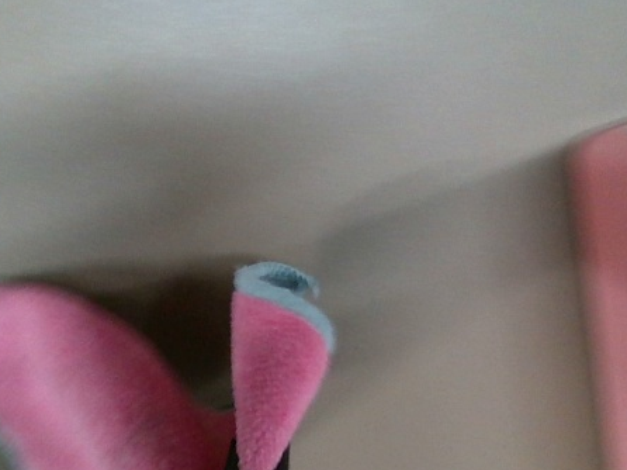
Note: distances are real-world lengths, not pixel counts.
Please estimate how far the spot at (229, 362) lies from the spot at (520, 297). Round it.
roughly 5 inches
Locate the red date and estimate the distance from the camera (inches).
no red date visible
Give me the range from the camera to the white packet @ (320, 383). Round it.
no white packet in this image
